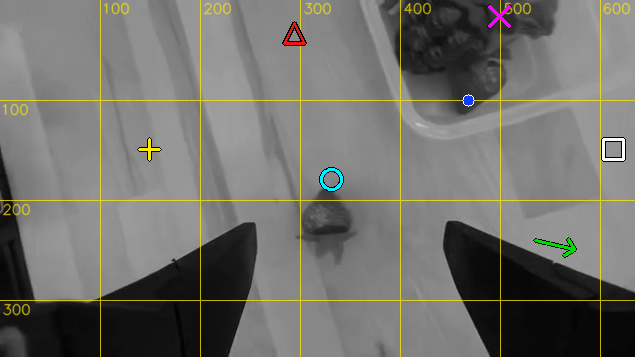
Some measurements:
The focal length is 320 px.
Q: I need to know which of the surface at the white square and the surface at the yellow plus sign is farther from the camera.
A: the surface at the yellow plus sign
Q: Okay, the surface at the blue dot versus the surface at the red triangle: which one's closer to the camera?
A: the surface at the blue dot
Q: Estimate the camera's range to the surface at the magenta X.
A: approx. 7.0 in
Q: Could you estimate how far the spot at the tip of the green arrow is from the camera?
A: approx. 7.8 in
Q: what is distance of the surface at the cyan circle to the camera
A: approx. 8.8 in
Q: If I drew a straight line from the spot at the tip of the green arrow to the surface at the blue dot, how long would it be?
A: approx. 4.5 in
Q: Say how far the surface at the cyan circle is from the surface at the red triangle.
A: approx. 4.3 in
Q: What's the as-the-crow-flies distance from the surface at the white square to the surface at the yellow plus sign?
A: approx. 12.5 in
